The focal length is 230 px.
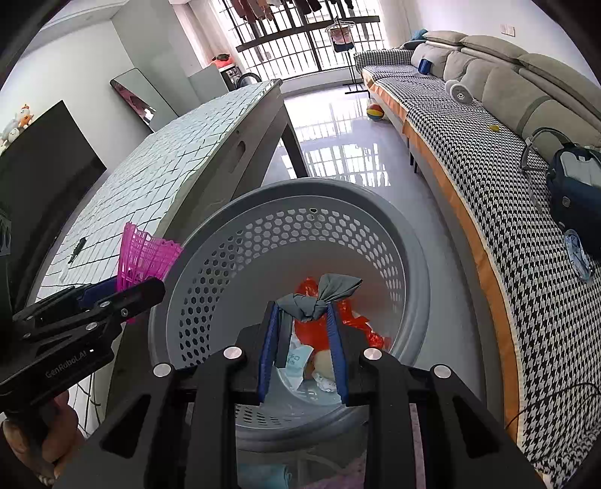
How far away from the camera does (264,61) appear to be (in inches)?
106.80

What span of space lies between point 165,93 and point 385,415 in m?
2.752

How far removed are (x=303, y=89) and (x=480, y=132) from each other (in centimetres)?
324.0

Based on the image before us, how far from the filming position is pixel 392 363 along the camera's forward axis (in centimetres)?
6.9

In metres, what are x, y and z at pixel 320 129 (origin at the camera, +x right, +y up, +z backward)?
(0.177, 1.206, -1.950)

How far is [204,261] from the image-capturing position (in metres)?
0.272

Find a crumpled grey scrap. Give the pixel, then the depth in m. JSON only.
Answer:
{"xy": [322, 295], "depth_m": 0.132}

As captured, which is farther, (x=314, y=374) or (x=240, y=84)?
(x=240, y=84)

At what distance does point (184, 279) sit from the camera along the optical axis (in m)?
0.247

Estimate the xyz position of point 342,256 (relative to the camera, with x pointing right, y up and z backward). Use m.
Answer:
(0.051, 0.000, -0.291)

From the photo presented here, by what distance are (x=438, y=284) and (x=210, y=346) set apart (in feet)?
2.843

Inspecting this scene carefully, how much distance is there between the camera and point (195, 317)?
0.833 feet

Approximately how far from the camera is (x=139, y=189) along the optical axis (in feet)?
1.223

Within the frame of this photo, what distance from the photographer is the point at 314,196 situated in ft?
0.821

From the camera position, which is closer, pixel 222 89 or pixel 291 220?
pixel 291 220

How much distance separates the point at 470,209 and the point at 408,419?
0.671 meters

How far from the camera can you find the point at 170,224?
0.813 ft

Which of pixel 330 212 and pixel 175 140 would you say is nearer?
pixel 330 212
